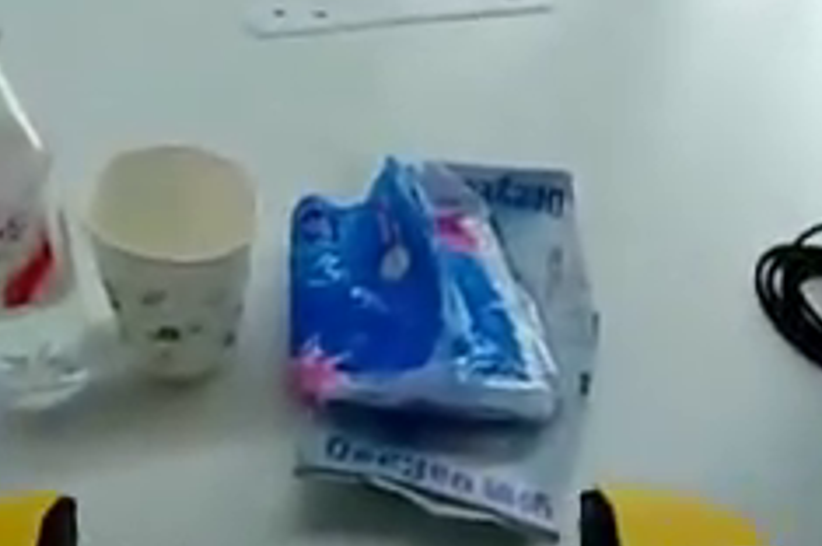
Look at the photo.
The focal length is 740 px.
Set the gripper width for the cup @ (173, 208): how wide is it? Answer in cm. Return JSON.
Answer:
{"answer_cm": 5.6}
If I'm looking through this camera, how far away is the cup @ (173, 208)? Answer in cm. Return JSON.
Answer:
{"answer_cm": 29.5}
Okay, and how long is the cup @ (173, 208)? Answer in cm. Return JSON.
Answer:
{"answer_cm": 9.4}
